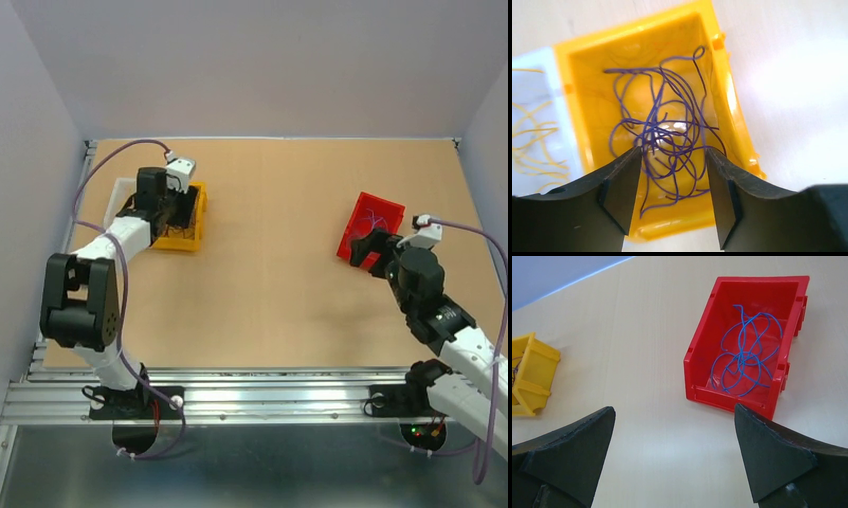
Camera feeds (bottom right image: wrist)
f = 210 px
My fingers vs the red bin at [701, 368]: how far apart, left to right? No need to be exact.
Right by 0.04 m

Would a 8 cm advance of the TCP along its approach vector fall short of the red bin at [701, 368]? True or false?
True

